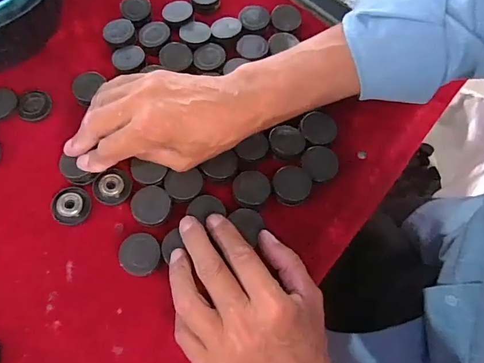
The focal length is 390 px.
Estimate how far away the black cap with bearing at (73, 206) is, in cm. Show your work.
Opposite edges: (51, 206), (91, 206)
Real size ~ 3.4 cm
Size in the image = 91 - 51 = 40 px
Distance = focal length * real size / size in the image = 390 * 3.4 / 40 = 33.1 cm
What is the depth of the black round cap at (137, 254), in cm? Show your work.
Opposite edges: (140, 232), (140, 276)
Real size ~ 3.6 cm
Size in the image = 276 - 232 = 44 px
Distance = focal length * real size / size in the image = 390 * 3.6 / 44 = 31.9 cm
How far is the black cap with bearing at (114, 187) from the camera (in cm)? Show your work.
Opposite edges: (92, 187), (132, 187)
Real size ~ 3.5 cm
Size in the image = 132 - 92 = 40 px
Distance = focal length * real size / size in the image = 390 * 3.5 / 40 = 34.1 cm
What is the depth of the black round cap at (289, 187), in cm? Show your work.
Opposite edges: (272, 185), (312, 185)
Real size ~ 3.6 cm
Size in the image = 312 - 272 = 40 px
Distance = focal length * real size / size in the image = 390 * 3.6 / 40 = 35.1 cm
